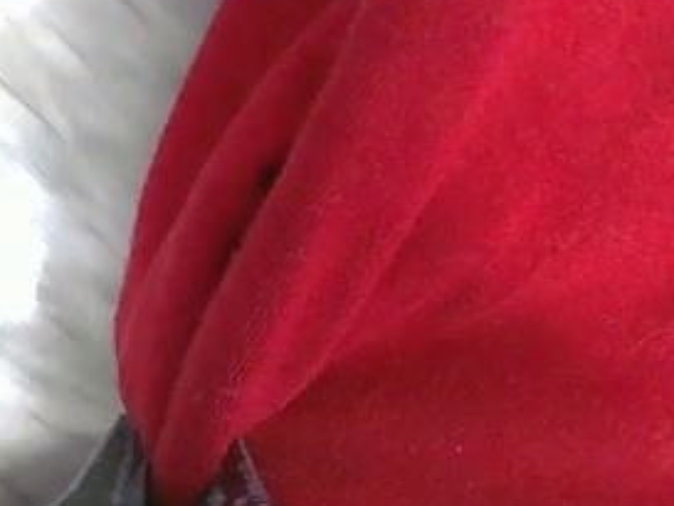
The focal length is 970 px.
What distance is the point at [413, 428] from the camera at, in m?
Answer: 0.153 metres
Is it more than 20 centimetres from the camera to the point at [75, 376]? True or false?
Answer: false
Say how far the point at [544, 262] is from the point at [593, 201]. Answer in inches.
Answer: 0.5 inches
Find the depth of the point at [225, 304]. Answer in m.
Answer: 0.127 metres
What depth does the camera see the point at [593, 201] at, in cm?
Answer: 15.0 centimetres
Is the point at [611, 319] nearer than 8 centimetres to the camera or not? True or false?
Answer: false
